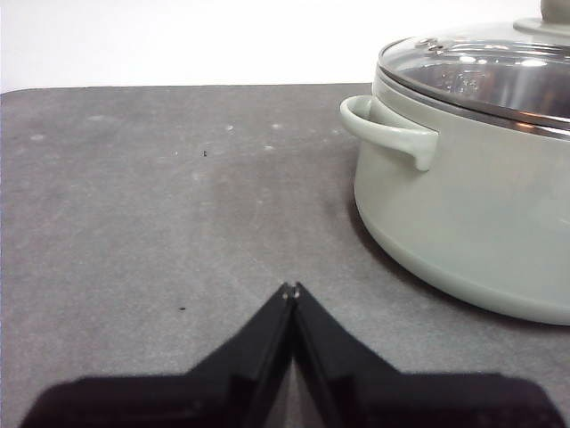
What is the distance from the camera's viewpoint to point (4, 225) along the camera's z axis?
351mm

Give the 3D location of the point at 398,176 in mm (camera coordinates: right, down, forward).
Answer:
(69, -24, 260)

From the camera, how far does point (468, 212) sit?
9.08 inches

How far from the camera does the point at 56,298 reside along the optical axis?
0.28 metres

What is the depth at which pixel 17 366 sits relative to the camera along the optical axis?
0.24m

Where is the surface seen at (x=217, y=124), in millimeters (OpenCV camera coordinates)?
(-103, -125, 562)

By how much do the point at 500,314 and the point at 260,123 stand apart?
0.39 m

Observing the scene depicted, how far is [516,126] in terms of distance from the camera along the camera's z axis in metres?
0.20

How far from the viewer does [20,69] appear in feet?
2.17

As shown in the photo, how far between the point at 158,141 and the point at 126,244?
0.21 metres

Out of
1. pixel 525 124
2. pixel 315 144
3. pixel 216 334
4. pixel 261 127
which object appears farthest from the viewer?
pixel 261 127

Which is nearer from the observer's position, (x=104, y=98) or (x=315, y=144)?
(x=315, y=144)

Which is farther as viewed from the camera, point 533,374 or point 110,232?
point 110,232

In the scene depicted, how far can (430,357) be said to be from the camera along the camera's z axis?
0.815 ft

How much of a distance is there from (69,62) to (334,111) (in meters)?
0.44

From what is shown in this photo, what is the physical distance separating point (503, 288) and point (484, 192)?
2.42 inches

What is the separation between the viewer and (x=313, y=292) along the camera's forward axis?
0.958ft

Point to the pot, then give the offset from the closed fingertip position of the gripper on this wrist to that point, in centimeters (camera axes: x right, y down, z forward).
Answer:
(472, 205), offset (10.1, -3.2, 9.5)
